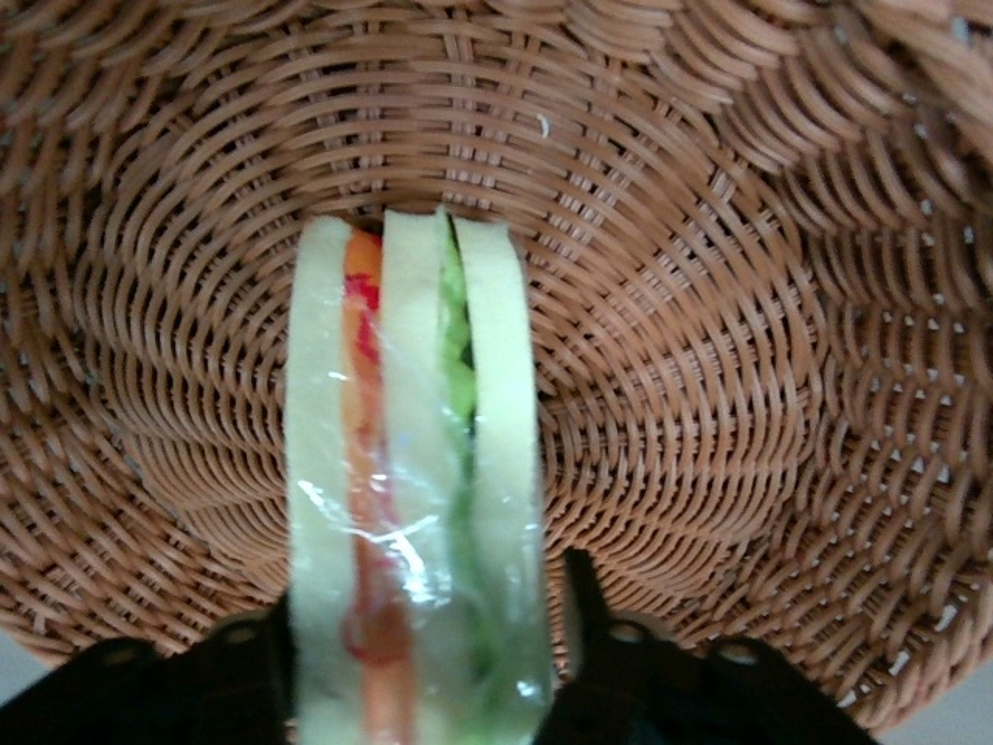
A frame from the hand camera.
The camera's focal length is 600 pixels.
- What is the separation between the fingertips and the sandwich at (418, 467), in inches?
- 2.2 inches.
